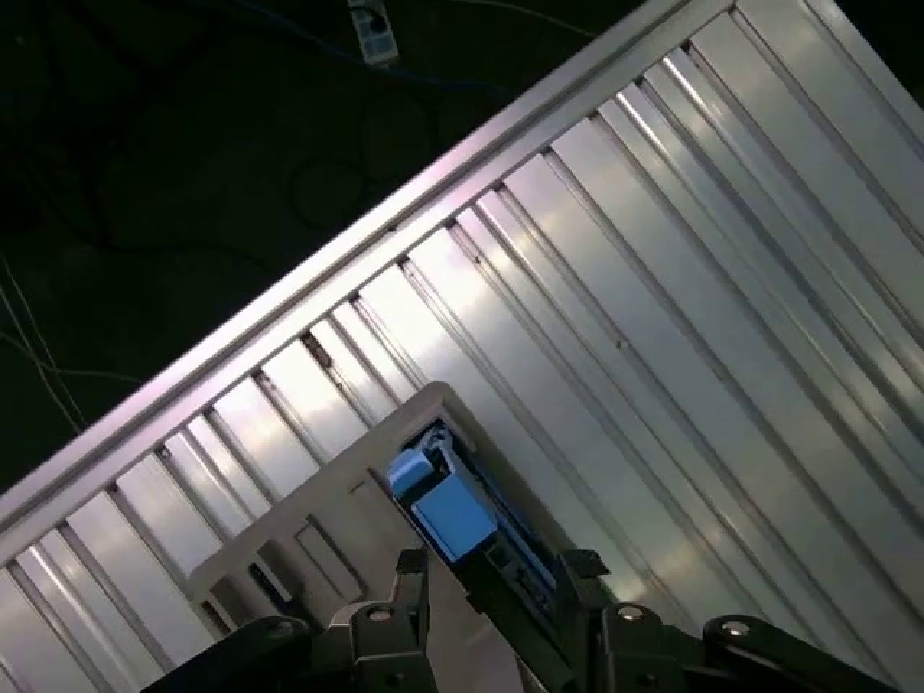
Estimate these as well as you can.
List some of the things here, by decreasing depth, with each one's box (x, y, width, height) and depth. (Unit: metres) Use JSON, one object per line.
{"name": "white power strip", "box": [346, 0, 52, 66], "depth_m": 1.210}
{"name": "blue and black connector", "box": [388, 420, 182, 270], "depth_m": 0.213}

